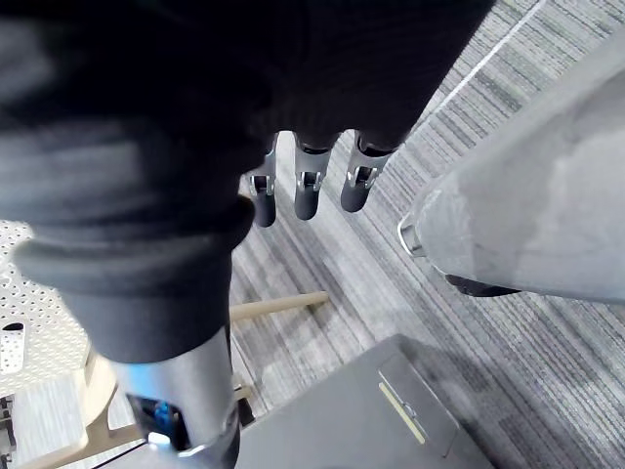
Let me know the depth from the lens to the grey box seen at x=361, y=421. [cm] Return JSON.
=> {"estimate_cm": 38.2}
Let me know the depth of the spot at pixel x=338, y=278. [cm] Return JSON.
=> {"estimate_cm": 64.6}
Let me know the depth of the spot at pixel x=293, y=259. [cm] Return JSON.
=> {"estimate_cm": 72.2}
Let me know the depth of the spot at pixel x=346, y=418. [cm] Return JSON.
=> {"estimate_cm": 37.2}
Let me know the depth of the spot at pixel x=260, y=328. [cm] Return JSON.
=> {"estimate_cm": 81.1}
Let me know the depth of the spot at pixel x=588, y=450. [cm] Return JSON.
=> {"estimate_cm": 40.3}
